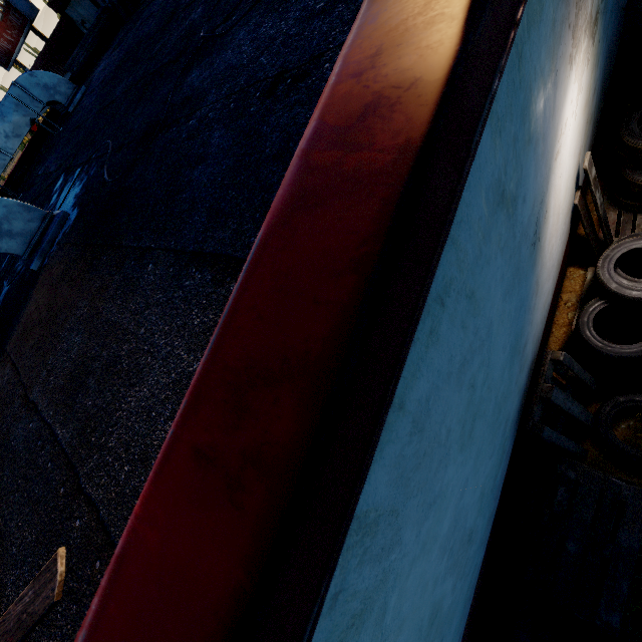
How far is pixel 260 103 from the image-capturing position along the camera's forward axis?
4.40ft

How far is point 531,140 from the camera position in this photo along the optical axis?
1.43 metres

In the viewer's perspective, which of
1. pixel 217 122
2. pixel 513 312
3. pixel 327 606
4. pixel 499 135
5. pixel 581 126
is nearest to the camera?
pixel 327 606

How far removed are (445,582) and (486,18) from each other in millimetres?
2395

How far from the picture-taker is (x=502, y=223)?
1.31 m

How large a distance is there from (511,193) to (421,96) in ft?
3.17

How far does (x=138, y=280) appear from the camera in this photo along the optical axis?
1380 mm

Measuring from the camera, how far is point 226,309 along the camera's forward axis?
69 cm

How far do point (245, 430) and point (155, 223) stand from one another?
133cm

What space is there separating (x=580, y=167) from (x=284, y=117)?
11.2 feet

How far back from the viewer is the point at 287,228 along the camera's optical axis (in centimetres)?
67

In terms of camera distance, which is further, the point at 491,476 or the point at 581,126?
the point at 581,126

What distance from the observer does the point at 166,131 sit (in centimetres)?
195

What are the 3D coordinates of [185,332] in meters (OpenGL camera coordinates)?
(-0.44, -0.04, -1.03)

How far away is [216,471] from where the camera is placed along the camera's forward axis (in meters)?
0.54

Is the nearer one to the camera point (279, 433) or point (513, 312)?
point (279, 433)

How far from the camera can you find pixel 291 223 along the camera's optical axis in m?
0.67

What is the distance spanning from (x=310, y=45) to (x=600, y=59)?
3.14 m

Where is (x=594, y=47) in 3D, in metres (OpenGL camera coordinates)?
(2.03, 2.03, -2.39)

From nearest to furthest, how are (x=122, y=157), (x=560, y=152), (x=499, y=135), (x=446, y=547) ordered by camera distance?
(x=499, y=135), (x=446, y=547), (x=560, y=152), (x=122, y=157)

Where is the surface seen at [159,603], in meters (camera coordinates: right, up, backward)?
(-0.25, -0.44, -0.50)

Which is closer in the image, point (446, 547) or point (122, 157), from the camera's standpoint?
point (446, 547)

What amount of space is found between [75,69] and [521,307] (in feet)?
27.9
